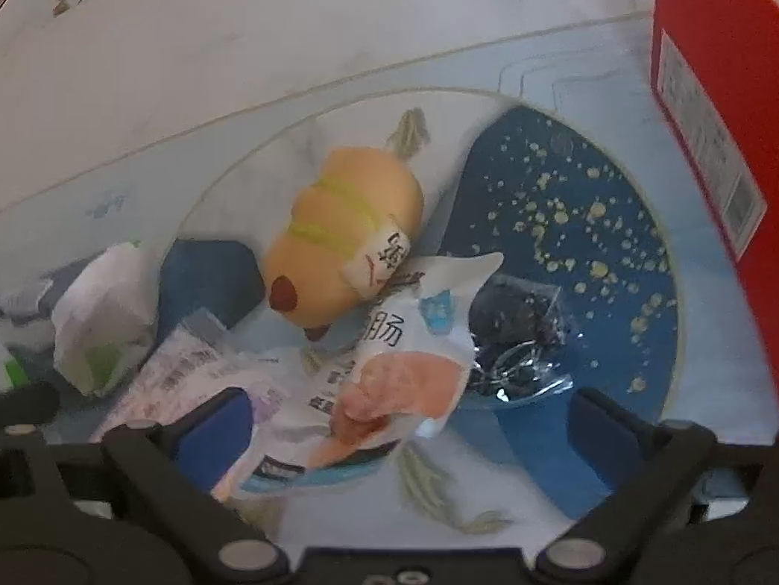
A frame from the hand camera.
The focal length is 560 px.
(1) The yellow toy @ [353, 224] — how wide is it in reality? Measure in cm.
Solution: roughly 4.5 centimeters
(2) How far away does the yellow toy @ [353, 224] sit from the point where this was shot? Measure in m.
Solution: It's about 0.197 meters away.
